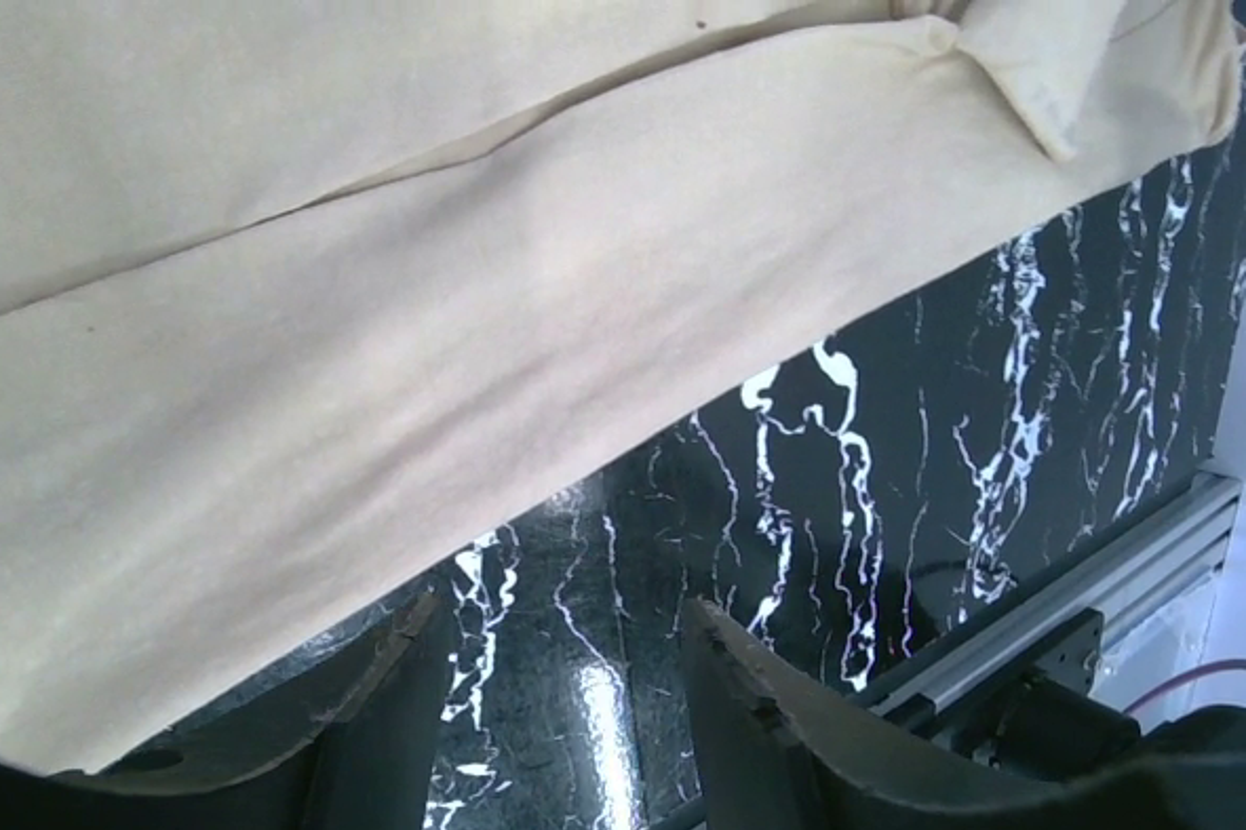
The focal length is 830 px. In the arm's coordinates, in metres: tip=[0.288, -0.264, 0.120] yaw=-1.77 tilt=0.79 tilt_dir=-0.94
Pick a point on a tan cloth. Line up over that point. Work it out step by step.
Tan cloth: at (171, 464)
Where the gripper would land: (356, 482)
Error right in the image ≈ -0.047 m
Error up in the image ≈ 0.011 m
Image right, in the arm's axes = (cos(yaw), sin(yaw)) = (cos(-1.77), sin(-1.77)) = (-0.198, -0.980)
Image up, in the arm's axes = (-sin(yaw), cos(yaw)) = (0.980, -0.198)
Move = error right × image right + error up × image up = -0.047 × (-0.198, -0.980) + 0.011 × (0.980, -0.198) = (0.020, 0.044) m
New position = tip + move = (0.288, -0.264) + (0.020, 0.044) = (0.308, -0.220) m
Length of the move = √(0.020² + 0.044²) = 0.048 m
Lined up to begin with (within 0.02 m)? 0.048 ≥ 0.02, so no
